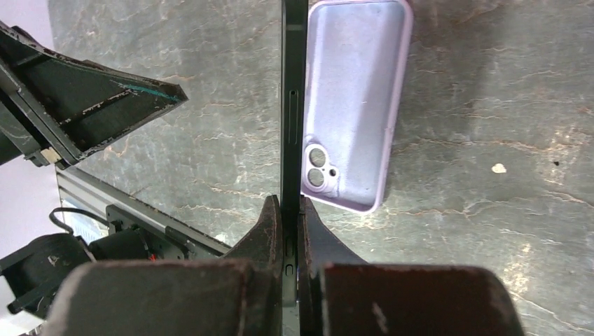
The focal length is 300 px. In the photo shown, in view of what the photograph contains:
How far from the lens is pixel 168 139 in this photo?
0.369 m

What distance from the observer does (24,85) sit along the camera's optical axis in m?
0.172

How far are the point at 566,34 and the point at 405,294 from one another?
0.198m

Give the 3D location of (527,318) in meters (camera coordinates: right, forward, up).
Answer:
(0.150, 0.194, -0.097)

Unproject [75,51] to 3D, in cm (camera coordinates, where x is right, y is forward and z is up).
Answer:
(-33.5, 45.3, 17.8)

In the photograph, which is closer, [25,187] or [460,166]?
[460,166]

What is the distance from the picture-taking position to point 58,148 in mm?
184

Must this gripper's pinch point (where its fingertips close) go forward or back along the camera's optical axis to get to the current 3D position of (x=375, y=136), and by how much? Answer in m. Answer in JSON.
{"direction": "forward", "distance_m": 0.074}

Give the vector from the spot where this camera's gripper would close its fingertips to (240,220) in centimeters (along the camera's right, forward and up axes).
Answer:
(-5.8, 17.7, -3.9)

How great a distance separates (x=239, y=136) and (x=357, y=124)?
0.126 metres

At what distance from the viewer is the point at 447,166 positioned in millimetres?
202

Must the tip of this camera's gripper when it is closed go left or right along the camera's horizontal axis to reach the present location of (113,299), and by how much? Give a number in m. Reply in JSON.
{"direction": "left", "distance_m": 0.017}

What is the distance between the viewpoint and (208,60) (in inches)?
11.92

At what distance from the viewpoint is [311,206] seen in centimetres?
12.7

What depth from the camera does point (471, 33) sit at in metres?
0.179

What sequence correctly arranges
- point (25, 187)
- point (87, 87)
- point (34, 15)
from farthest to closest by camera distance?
point (25, 187)
point (34, 15)
point (87, 87)

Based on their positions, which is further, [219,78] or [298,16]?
[219,78]

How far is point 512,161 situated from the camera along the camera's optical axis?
0.181 metres

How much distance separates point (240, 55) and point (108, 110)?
12.7 cm

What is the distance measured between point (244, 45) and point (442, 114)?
0.591ft

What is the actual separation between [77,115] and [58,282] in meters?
0.233

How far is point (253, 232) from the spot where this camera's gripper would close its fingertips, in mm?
52

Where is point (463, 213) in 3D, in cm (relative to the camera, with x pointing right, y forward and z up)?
(11.3, 20.2, -3.0)

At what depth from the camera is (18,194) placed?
1.825ft

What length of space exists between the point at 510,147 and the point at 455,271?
18.5 centimetres

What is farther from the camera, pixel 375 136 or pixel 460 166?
pixel 375 136

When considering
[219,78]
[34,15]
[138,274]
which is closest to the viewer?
[138,274]
